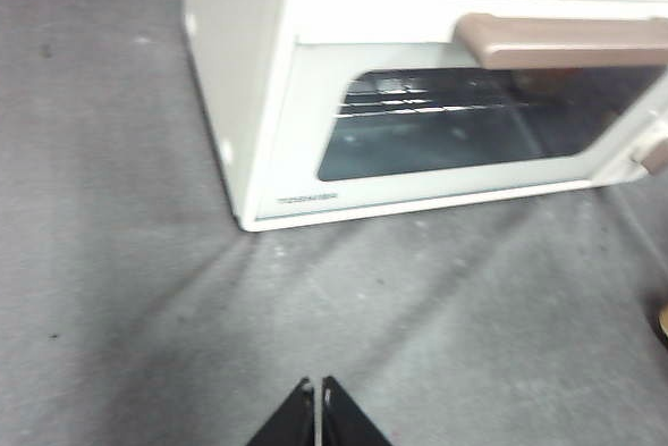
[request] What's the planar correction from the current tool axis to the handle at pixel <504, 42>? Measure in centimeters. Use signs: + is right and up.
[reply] [8.0, 8.5]
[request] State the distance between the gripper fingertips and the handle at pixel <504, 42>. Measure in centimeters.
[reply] 17.5
